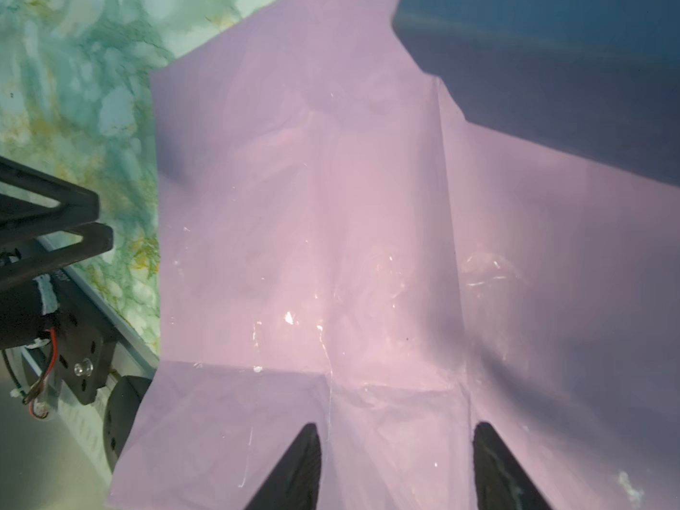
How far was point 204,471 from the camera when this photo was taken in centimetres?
19.2

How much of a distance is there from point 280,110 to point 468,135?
107mm

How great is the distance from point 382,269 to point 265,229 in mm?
78

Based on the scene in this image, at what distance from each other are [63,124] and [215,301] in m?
0.235

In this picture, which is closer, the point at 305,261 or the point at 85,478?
the point at 305,261

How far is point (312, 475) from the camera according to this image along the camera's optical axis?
89 mm

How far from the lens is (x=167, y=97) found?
0.810 ft

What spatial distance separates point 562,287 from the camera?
0.370 feet

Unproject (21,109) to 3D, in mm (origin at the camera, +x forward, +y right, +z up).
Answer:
(373, -301, 132)

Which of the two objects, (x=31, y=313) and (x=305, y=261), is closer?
(x=305, y=261)

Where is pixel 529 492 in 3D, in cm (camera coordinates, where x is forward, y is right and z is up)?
(6.0, 3.9, -4.6)

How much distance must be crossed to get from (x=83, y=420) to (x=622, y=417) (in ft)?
1.291

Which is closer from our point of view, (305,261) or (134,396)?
(305,261)

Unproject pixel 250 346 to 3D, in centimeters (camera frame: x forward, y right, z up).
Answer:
(20.6, -5.1, -5.2)

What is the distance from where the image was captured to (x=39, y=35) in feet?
1.140

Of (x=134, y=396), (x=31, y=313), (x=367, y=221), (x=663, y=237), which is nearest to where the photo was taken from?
(x=663, y=237)

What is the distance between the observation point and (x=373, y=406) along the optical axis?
6.30 inches

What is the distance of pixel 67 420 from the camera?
0.336 m

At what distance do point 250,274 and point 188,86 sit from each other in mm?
127

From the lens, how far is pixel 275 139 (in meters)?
0.190

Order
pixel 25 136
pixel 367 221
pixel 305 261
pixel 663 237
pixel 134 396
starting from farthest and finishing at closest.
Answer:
pixel 25 136
pixel 134 396
pixel 305 261
pixel 367 221
pixel 663 237

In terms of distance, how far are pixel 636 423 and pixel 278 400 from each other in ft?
0.562

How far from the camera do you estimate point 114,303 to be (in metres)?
0.297
